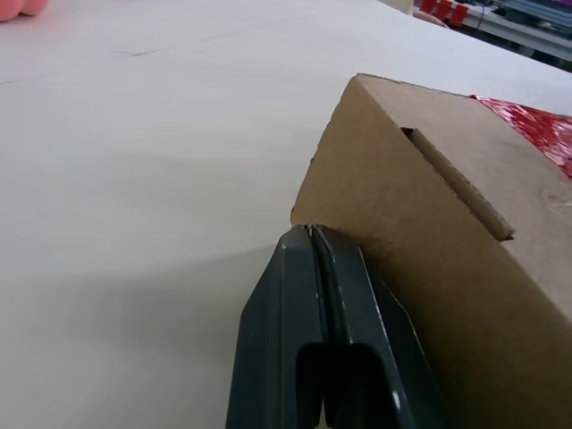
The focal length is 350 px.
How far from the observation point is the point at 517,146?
0.095 meters

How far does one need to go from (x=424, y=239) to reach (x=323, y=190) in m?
0.039

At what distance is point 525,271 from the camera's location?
56mm

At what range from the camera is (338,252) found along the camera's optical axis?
77 mm

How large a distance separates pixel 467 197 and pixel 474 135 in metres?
0.032

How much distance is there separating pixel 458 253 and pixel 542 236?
15mm

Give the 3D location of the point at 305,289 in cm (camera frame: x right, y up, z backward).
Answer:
(0.4, -1.4, -6.5)

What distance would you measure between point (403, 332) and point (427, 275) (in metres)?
0.012

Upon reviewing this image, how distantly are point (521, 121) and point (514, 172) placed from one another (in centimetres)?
4.5

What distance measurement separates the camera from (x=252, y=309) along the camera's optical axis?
67 millimetres

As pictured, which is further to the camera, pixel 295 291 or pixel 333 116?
pixel 333 116

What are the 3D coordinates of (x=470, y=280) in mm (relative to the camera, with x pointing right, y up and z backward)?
(33, -11, -62)

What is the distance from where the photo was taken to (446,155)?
0.074 m

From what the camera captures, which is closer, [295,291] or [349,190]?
[295,291]

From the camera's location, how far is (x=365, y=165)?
0.286 ft

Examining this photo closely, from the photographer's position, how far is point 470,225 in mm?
63

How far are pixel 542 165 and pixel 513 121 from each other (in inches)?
1.09

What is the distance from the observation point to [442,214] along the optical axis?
6.7 cm

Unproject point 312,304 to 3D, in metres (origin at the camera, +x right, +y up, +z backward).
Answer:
(0.005, -0.016, -0.063)

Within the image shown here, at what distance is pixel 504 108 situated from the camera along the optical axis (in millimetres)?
118

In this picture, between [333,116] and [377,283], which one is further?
[333,116]
